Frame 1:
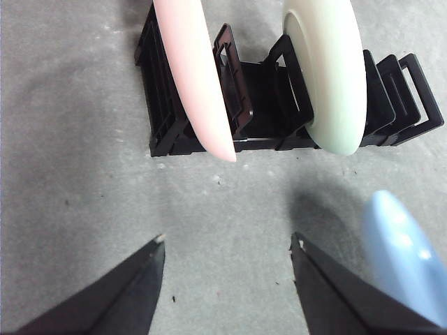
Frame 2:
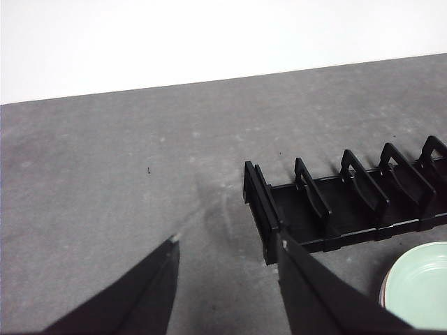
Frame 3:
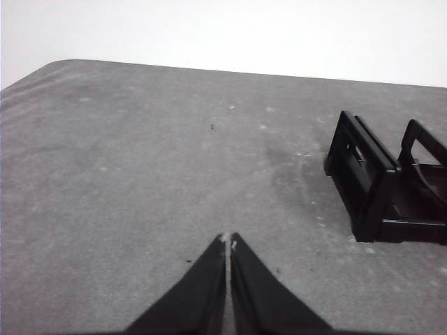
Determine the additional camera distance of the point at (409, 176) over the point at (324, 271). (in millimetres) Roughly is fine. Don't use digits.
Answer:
one hundred six millimetres
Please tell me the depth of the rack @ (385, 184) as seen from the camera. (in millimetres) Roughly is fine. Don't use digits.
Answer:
two hundred fifty-nine millimetres
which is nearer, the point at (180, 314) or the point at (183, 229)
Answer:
the point at (180, 314)
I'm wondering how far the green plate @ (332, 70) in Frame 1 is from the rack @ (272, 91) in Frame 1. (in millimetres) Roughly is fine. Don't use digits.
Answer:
one hundred forty-four millimetres
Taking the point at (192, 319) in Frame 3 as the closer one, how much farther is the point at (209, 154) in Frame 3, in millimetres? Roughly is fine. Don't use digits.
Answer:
three hundred thirty-two millimetres
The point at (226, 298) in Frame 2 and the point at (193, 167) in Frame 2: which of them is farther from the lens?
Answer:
the point at (193, 167) in Frame 2
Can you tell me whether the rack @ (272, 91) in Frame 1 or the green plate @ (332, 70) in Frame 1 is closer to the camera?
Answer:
the green plate
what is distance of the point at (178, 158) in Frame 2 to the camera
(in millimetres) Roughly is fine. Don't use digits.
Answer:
five hundred seventy-two millimetres
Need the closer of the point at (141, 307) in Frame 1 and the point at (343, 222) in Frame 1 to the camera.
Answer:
the point at (141, 307) in Frame 1
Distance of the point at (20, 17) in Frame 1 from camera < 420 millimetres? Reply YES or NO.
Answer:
YES
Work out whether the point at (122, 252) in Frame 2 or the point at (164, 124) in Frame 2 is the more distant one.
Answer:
the point at (164, 124) in Frame 2
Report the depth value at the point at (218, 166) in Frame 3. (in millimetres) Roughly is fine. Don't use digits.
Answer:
three hundred eighty-two millimetres
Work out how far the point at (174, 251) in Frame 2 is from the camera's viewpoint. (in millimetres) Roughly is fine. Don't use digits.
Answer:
one hundred eleven millimetres
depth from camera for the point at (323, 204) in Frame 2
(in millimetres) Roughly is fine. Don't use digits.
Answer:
three hundred ninety-five millimetres
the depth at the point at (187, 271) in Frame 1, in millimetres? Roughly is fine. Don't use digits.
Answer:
two hundred ninety-nine millimetres
